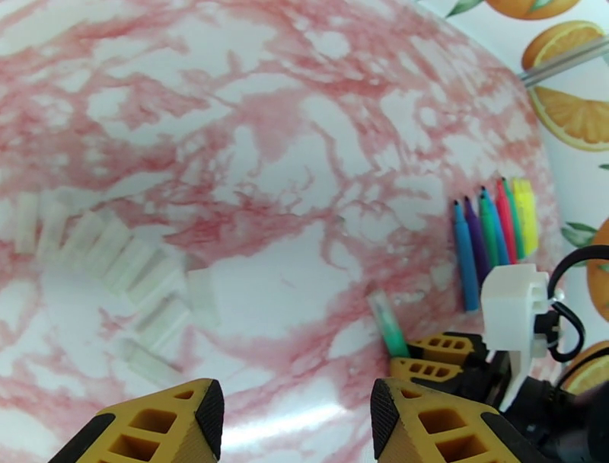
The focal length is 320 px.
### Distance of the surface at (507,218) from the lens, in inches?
about 14.0 inches

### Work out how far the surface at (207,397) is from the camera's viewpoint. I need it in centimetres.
about 7.7 centimetres

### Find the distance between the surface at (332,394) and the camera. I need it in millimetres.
about 222 millimetres

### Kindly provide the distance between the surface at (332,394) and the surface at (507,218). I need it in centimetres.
about 31.7 centimetres

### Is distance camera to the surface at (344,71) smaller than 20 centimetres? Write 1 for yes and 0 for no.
0

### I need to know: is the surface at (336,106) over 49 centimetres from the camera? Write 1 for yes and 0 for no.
0

